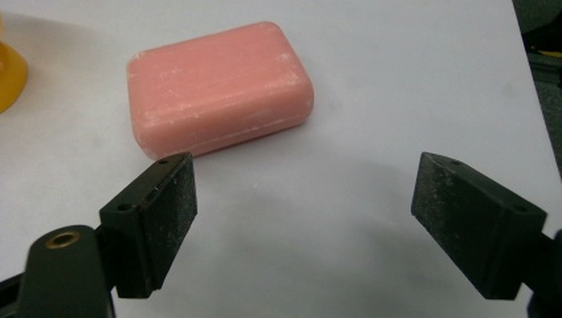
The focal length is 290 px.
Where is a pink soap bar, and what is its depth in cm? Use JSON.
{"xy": [222, 90], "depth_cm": 11.9}
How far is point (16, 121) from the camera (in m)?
0.151
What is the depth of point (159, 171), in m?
0.081
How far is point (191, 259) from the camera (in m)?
0.114
